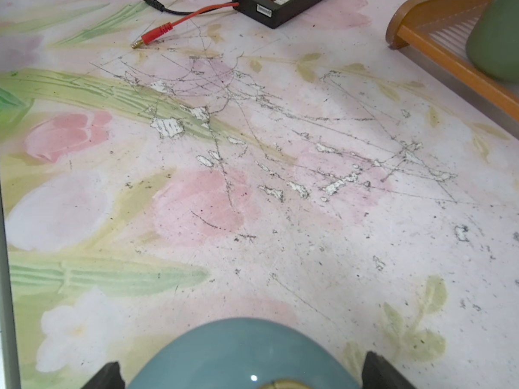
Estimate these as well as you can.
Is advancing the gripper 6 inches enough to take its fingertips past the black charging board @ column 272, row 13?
No
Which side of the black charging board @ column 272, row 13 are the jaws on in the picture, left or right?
Left
